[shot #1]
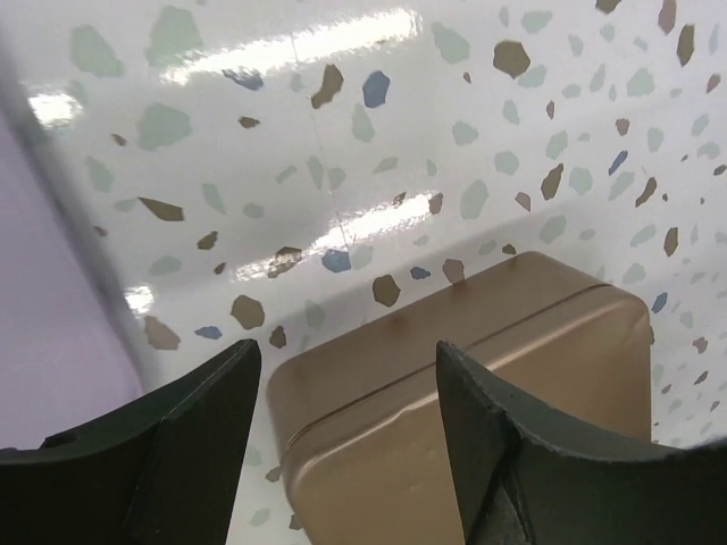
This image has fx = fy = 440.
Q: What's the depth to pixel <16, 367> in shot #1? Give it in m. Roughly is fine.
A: 0.19
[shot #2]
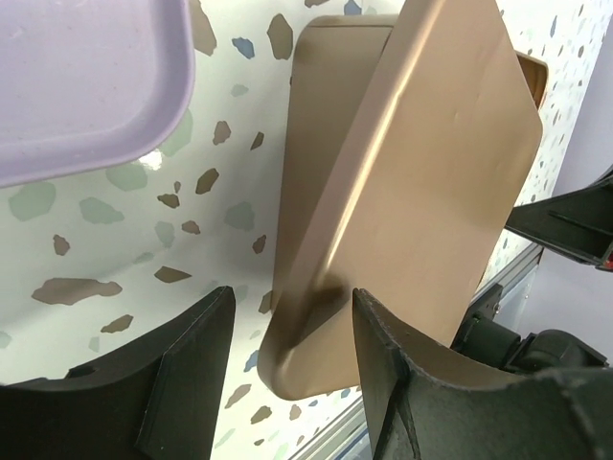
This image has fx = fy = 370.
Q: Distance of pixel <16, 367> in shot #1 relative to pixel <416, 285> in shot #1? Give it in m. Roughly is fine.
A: 0.19
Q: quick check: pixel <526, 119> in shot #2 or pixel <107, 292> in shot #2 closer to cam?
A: pixel <107, 292> in shot #2
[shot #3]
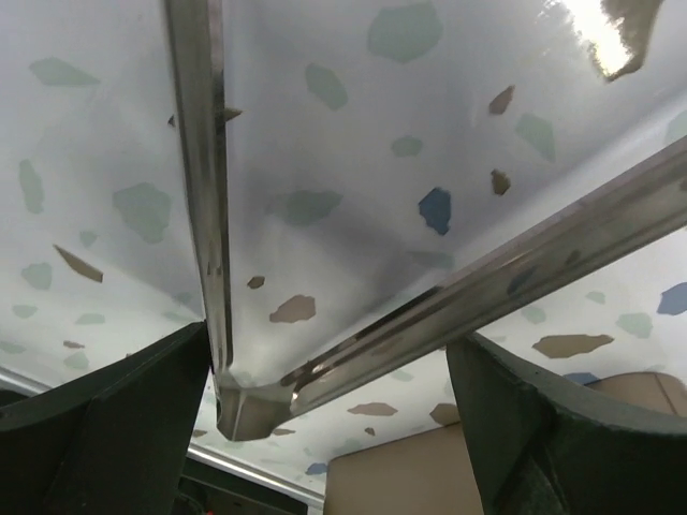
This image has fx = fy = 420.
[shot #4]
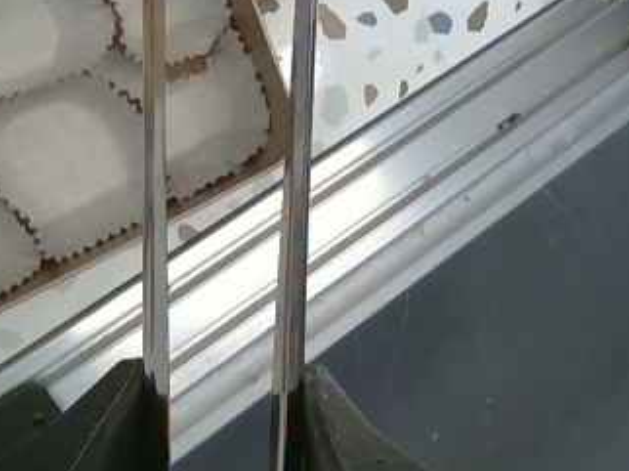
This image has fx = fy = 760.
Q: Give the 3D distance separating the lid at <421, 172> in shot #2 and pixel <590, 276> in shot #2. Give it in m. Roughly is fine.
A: 0.68
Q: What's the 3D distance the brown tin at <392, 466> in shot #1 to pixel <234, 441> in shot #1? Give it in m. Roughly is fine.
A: 0.09
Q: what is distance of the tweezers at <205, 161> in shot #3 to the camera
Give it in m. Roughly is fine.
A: 0.11
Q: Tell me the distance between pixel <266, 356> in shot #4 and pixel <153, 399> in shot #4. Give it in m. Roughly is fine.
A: 0.27
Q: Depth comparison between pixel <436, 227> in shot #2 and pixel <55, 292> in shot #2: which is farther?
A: pixel <436, 227> in shot #2
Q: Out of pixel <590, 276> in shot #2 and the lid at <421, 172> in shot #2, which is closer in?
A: lid at <421, 172> in shot #2
